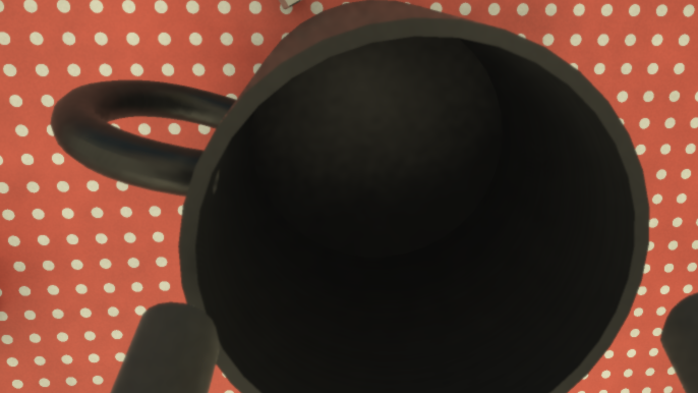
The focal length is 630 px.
Give the along-axis distance from the fingertip plane to the mug.
A: 10.4cm B: 4.9cm
A
Left or right: where is the point at (452, 69) relative to the jaws?
A: right B: left
A
Estimate depth: the point at (452, 69).
A: 13.2cm B: 20.6cm C: 8.5cm
B
How far ahead of the fingertips is the point at (46, 363), measured along the gripper's pointing direction?
A: 4.6cm B: 8.4cm
B
left or right for the point at (46, 363)
A: right B: left
B
